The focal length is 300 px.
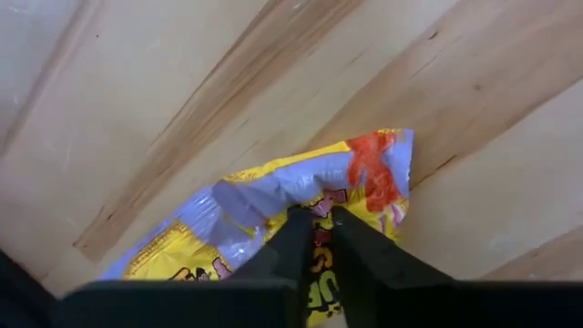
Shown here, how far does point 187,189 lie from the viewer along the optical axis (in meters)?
0.13

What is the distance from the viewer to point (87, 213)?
148mm

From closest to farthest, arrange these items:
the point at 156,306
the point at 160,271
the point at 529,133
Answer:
1. the point at 156,306
2. the point at 529,133
3. the point at 160,271

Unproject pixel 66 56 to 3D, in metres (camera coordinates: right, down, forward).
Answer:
(-0.095, -0.046, 0.122)

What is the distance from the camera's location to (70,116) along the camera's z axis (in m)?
0.13

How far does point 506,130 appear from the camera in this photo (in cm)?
9.6

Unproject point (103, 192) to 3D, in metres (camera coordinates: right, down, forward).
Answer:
(-0.092, 0.012, 0.141)

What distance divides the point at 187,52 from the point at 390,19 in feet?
0.24

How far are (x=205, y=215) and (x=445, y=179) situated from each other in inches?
3.73

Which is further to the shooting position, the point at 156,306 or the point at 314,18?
the point at 314,18

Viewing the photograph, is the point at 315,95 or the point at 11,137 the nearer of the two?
the point at 315,95

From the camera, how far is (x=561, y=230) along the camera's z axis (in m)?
0.10

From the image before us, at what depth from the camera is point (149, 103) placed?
121 mm

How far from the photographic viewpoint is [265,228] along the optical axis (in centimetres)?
11.7

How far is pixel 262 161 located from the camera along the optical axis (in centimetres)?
11.8

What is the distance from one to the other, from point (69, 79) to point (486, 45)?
15.9 cm

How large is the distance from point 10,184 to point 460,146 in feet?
0.70

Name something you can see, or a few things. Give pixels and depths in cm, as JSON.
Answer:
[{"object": "yellow candy", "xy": [272, 219], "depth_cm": 11.4}]
